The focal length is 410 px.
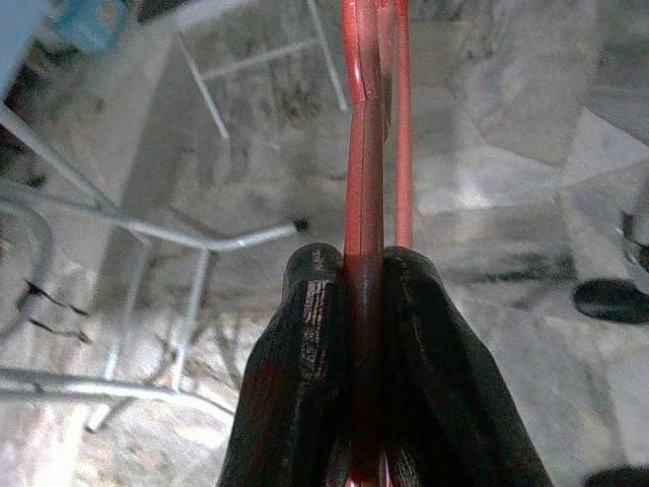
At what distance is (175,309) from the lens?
108.8 cm

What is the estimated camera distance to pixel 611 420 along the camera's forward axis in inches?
24.94

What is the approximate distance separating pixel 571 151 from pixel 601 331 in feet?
1.22

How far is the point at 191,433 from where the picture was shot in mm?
925

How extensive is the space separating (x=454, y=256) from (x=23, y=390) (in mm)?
809

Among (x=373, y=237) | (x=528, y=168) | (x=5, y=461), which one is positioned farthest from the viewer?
(x=5, y=461)

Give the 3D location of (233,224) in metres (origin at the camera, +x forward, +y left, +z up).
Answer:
(1.099, 0.255, 0.052)

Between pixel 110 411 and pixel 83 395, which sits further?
pixel 110 411

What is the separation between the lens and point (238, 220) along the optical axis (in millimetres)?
1098

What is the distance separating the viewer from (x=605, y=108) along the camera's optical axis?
84.5 centimetres

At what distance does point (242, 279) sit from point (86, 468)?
0.62 m

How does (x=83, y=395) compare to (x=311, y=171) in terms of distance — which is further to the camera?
(x=311, y=171)

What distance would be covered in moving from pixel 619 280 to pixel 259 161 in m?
0.88

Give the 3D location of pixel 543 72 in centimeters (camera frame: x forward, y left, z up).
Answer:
(93.0, -48.9, 39.3)

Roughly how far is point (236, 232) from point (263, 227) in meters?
0.08

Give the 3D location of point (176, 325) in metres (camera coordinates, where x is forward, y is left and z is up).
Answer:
(1.066, 0.397, -0.211)

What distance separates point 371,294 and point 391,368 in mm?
15

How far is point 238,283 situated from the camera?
102.7cm

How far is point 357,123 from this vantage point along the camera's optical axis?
3.90 inches

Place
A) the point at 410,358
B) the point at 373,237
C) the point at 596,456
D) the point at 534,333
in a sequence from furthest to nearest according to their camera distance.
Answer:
the point at 534,333 → the point at 596,456 → the point at 373,237 → the point at 410,358

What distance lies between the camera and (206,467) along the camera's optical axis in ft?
2.88

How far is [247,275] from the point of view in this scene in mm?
1023

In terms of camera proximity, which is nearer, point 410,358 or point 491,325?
point 410,358
